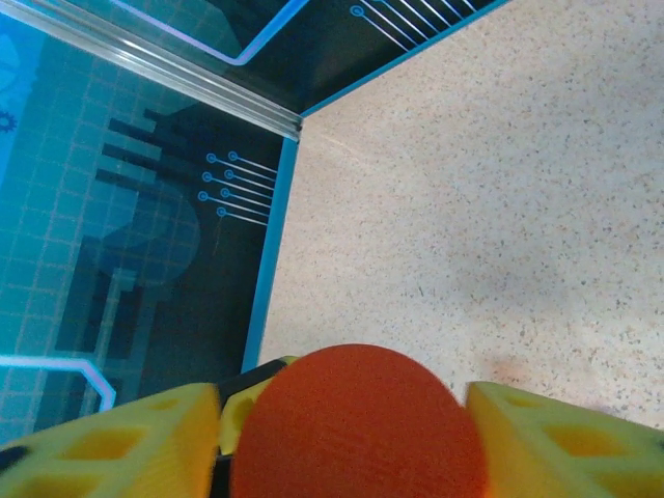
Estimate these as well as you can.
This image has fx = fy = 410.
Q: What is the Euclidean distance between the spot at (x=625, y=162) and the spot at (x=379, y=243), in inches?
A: 10.6 inches
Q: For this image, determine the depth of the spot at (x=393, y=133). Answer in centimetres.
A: 53.7 centimetres
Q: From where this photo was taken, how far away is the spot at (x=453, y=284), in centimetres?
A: 40.6 centimetres
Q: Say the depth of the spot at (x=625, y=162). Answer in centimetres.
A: 30.5 centimetres
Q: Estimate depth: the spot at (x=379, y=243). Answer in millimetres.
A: 513 millimetres
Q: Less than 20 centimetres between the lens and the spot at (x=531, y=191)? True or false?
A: false
